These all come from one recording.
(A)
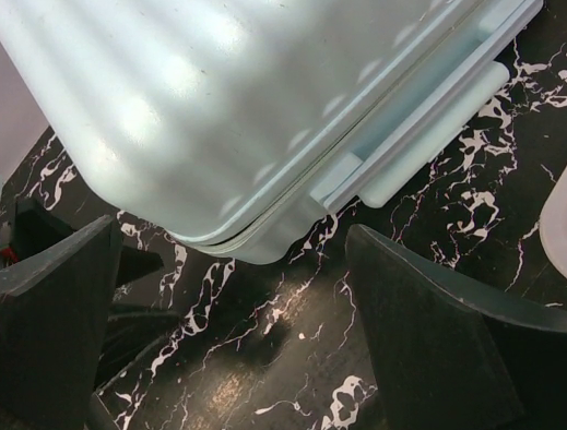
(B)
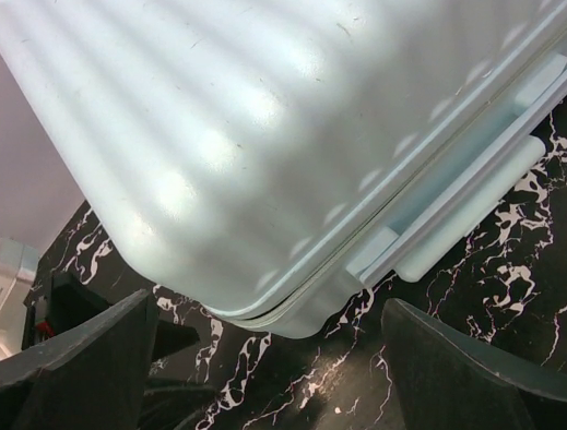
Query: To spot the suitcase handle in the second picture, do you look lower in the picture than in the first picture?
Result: Yes.
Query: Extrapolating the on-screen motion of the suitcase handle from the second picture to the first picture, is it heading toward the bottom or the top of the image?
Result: The top.
